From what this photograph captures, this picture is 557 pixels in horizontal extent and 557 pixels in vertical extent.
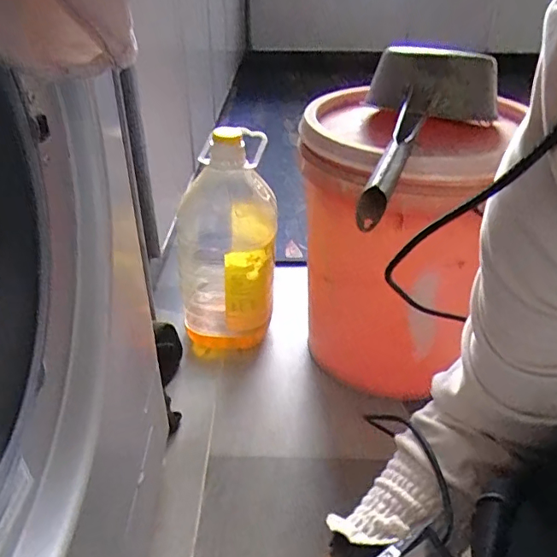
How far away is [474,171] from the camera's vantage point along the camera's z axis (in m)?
0.542

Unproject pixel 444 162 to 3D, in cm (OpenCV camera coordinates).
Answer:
(17.2, -12.0, 54.0)

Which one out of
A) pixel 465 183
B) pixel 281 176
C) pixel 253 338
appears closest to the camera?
pixel 465 183

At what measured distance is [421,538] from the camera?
338 millimetres

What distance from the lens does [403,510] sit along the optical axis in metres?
0.375

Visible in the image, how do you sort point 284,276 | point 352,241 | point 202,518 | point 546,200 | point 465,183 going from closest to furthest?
1. point 546,200
2. point 465,183
3. point 202,518
4. point 352,241
5. point 284,276

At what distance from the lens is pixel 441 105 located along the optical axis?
59.6 centimetres

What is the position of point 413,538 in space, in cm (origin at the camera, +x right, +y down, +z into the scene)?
(8.7, 16.9, 34.0)

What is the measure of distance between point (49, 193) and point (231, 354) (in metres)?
0.485

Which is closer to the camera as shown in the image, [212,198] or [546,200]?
[546,200]

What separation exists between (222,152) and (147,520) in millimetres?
464

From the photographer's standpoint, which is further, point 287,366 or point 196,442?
point 287,366

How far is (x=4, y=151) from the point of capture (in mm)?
356

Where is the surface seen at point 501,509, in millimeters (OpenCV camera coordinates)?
(123, 128, 288)

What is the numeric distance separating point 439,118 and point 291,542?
51.5 cm

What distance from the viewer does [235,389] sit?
794mm

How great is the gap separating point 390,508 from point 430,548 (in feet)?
0.161

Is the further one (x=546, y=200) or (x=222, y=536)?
(x=222, y=536)

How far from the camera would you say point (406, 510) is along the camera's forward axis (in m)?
0.375

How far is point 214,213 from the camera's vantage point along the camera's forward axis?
2.690 feet

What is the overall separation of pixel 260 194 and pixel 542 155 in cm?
57.5

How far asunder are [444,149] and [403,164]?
0.122 metres

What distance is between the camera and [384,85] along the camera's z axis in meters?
0.681
